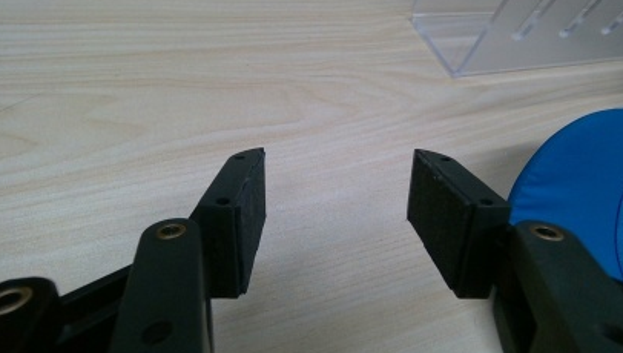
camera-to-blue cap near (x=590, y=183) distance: 14.3 cm
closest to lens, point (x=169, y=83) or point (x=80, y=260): point (x=80, y=260)
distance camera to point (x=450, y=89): 20.4 cm
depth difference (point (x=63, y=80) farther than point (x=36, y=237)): 3.9 cm
